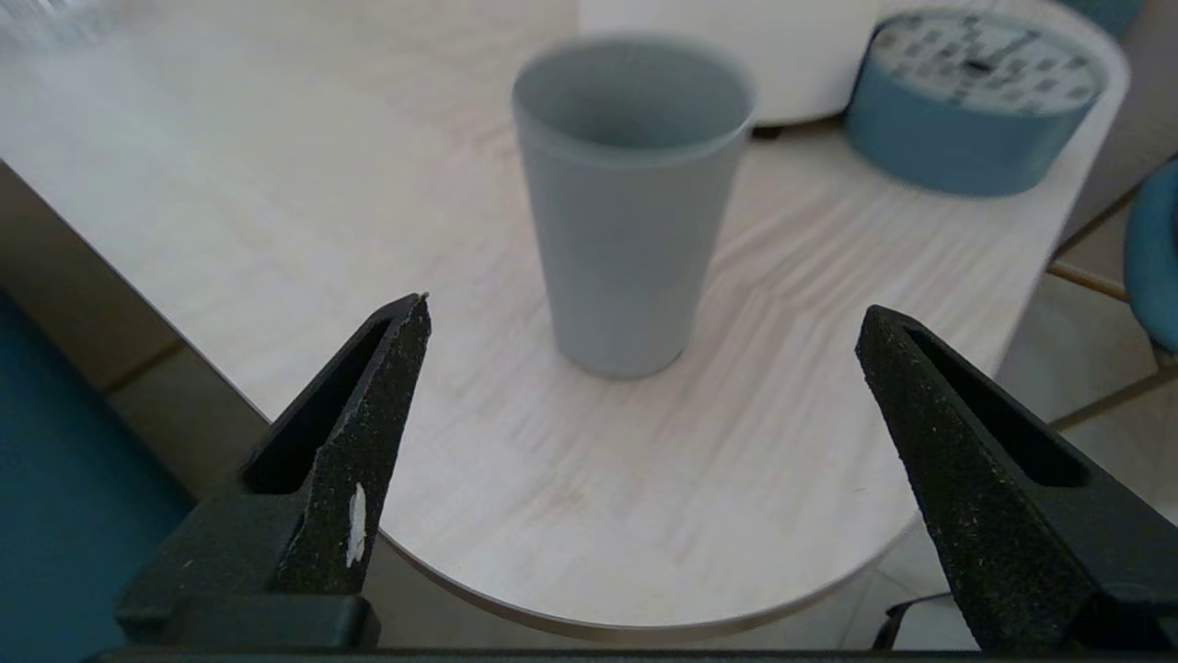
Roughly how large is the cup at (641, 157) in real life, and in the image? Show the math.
Actual size ≈ 13.4 cm
Edges: (622, 36), (673, 360)
Apparent size = sqrt((673 - 622)^2 + (360 - 36)^2) = 328 px
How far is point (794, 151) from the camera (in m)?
0.38
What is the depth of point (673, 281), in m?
0.23
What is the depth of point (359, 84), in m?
0.47
